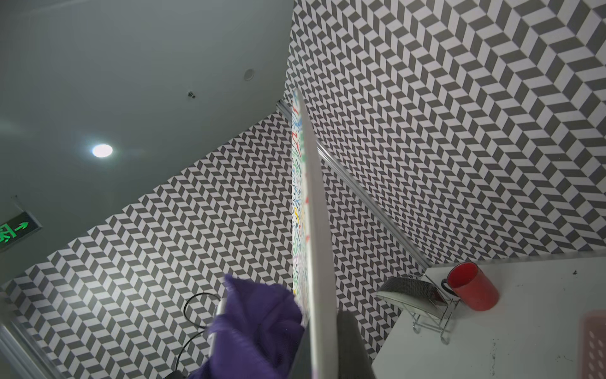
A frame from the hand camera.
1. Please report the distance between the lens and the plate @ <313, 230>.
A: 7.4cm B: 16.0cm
A: 7.4cm
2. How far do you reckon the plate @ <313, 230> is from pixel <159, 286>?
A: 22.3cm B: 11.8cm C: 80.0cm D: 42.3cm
C: 80.0cm
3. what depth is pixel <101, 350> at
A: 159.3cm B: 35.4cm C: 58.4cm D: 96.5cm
C: 58.4cm
